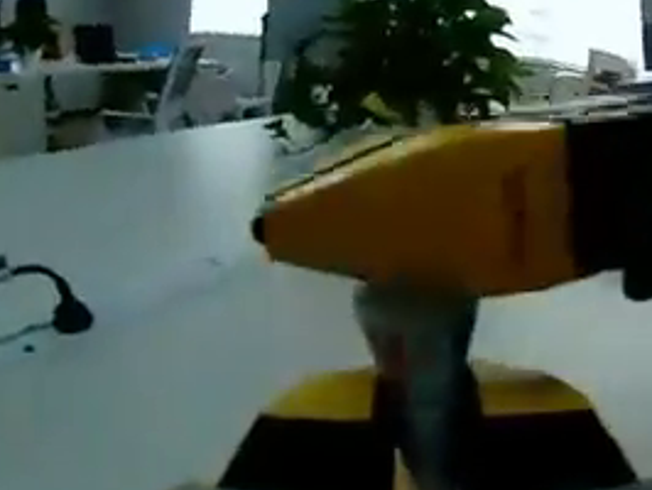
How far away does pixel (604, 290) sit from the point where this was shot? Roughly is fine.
495 mm
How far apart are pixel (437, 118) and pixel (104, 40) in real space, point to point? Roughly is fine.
2912 mm
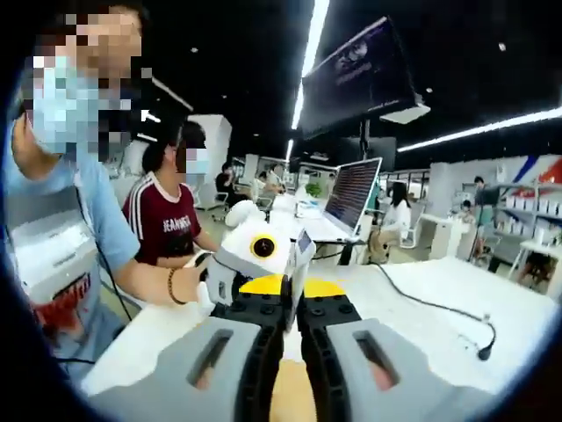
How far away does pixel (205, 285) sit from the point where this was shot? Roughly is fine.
138 mm
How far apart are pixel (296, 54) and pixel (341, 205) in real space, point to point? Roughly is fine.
2647 mm
